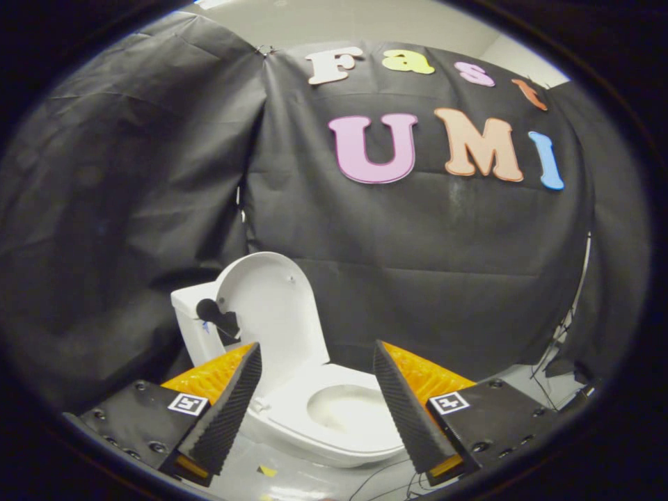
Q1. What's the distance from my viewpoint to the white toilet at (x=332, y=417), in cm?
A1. 45.3

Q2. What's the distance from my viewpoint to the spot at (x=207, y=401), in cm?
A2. 6.3

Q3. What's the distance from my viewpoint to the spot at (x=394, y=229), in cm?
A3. 73.9

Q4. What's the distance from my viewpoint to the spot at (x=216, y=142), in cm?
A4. 65.3

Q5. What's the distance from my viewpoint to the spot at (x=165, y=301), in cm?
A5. 49.0

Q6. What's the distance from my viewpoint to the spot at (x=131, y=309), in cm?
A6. 39.0

